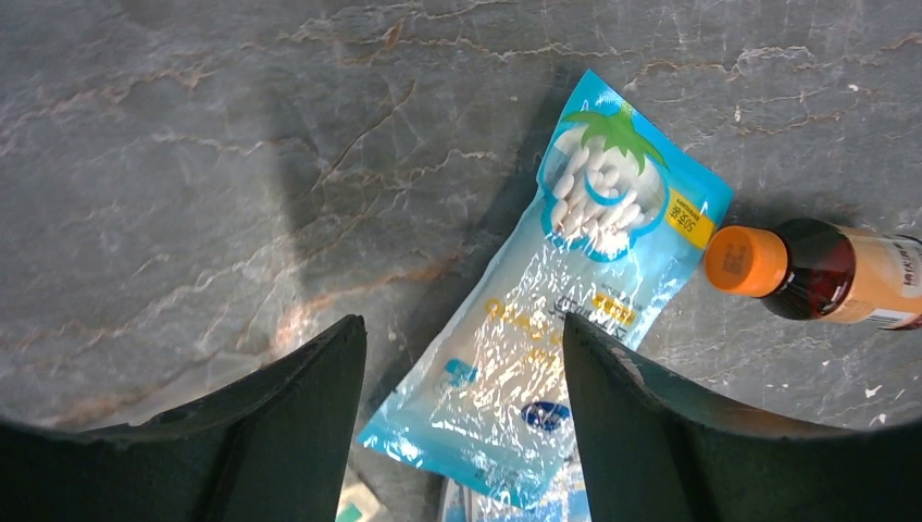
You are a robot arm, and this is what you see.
What is the fingertip distance to the brown bottle?

About 15.1 cm.

